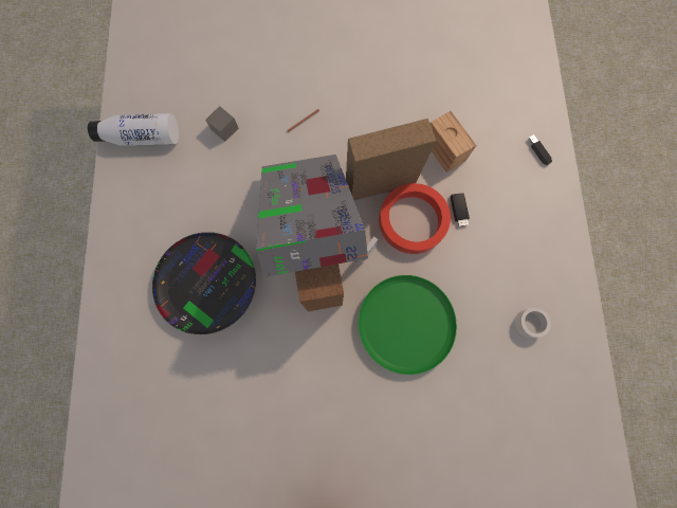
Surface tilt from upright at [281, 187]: 46°
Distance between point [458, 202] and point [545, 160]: 0.152 m
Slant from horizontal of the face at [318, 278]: 0°
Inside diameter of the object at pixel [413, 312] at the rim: 0.133 m
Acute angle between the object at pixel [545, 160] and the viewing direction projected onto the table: 30°
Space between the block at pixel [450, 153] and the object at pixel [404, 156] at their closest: 0.043 m
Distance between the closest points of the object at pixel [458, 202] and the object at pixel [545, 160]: 0.136 m
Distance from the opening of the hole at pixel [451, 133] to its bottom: 0.003 m
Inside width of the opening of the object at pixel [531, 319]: 0.030 m
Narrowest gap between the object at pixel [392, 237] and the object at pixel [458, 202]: 0.012 m
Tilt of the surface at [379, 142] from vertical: 90°
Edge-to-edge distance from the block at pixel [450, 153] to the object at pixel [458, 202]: 0.039 m
